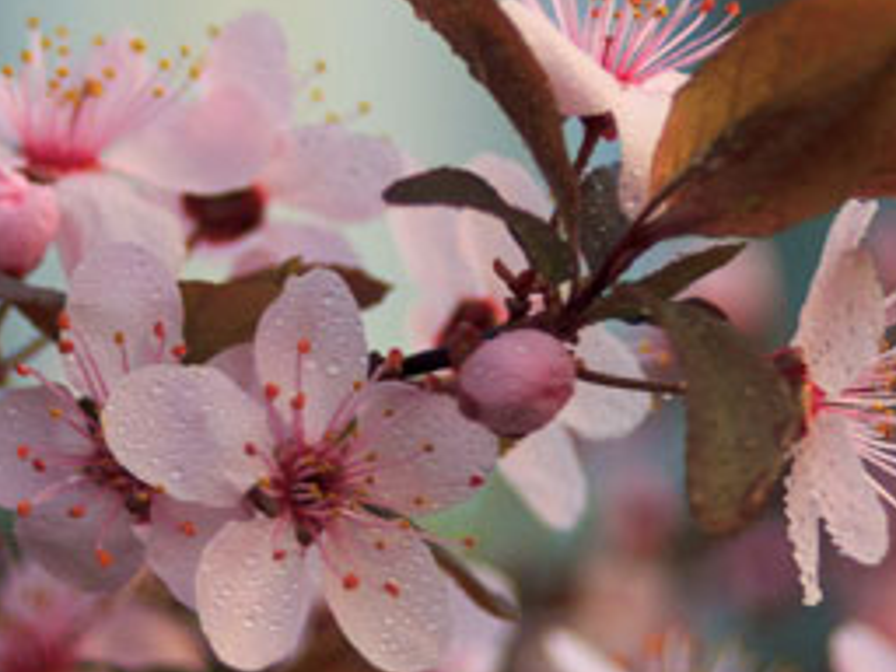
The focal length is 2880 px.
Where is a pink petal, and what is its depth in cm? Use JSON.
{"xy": [841, 306], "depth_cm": 16.4}
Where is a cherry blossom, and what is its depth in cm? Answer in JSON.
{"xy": [306, 484], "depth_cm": 16.7}
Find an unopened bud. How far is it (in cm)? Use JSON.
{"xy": [516, 383], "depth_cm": 15.5}
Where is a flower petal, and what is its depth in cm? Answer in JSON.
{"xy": [313, 348], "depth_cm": 16.3}
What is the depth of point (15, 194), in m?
0.17
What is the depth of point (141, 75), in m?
0.19
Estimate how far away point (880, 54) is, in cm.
15.6
